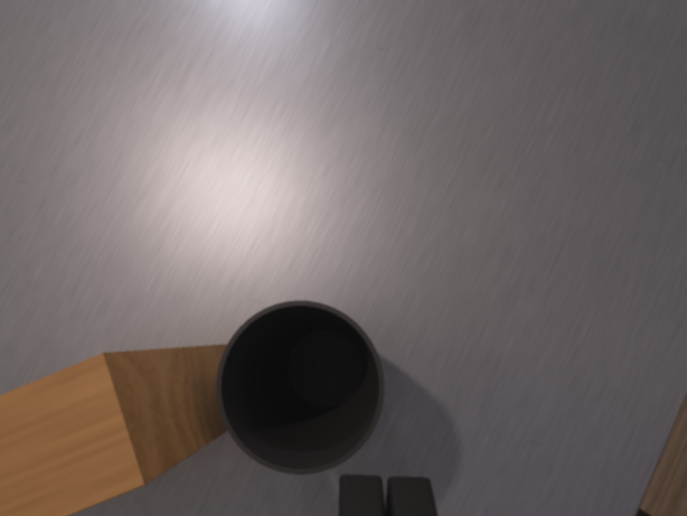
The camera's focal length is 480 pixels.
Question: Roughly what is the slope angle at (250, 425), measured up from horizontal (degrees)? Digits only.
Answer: 86

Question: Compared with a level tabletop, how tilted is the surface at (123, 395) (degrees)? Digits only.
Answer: 90

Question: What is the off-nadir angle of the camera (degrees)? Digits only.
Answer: 10

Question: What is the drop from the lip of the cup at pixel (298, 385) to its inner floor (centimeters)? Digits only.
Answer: 9.8

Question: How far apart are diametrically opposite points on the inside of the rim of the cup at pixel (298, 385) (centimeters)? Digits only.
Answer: 6.6

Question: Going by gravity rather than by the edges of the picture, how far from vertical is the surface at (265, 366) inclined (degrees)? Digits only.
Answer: 7

